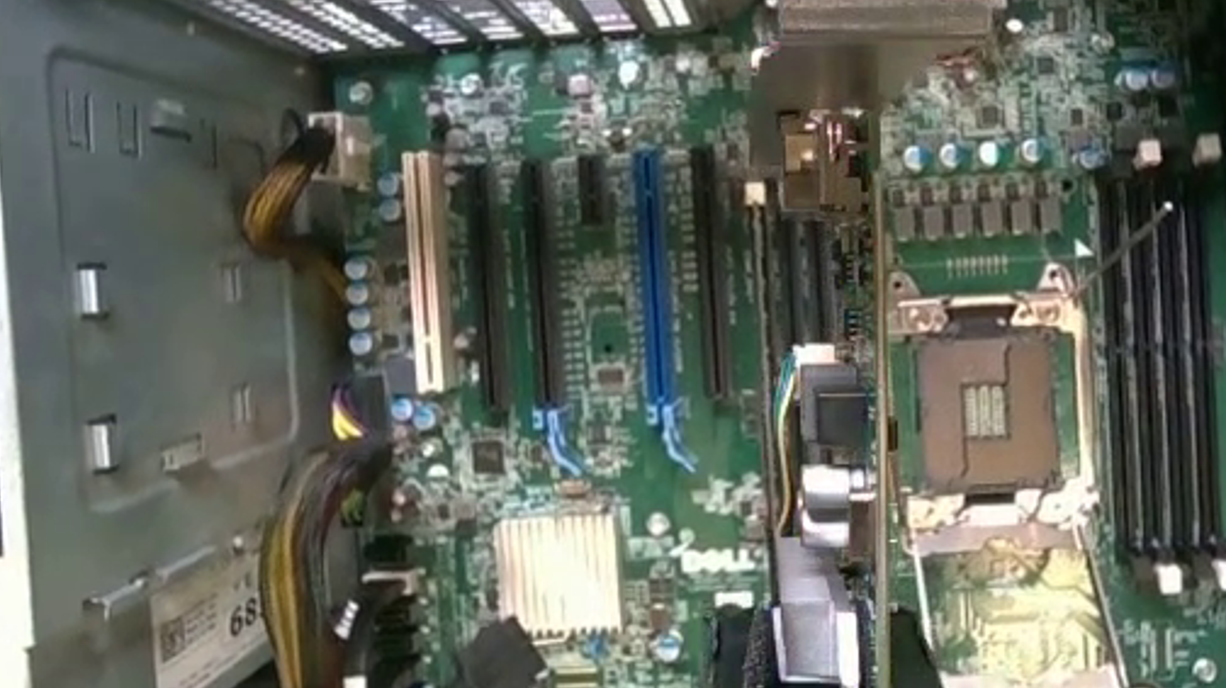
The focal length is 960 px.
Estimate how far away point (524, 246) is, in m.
0.35
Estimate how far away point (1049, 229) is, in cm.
33.8
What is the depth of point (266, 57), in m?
0.32
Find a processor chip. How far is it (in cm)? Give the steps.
Position in the image: (988, 390)
Edge pixels: (985, 339), (989, 493)
Span in pixels = √((989 - 985)² + (493 - 339)²) = 154 px
Real span ≈ 5.5 cm
Distance = focal length × real span / span in pixels = 960 × 5.5 / 154 = 34.3 cm
